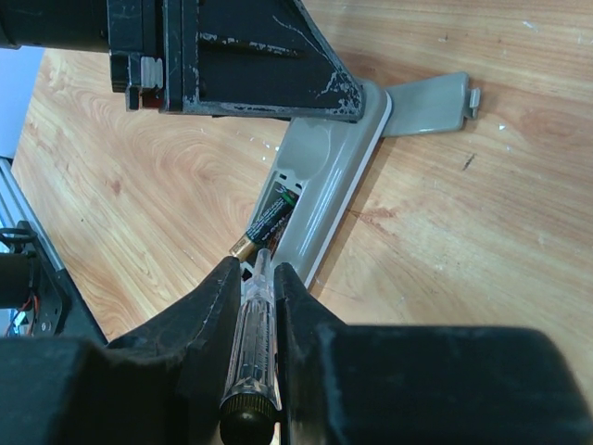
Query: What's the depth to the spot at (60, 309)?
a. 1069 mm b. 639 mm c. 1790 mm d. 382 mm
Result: d
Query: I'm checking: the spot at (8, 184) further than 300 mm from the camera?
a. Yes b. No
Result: a
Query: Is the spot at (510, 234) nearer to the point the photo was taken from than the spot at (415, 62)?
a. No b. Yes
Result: b
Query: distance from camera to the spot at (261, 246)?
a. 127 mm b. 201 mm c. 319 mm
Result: b
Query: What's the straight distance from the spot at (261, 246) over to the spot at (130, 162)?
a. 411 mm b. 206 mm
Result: b
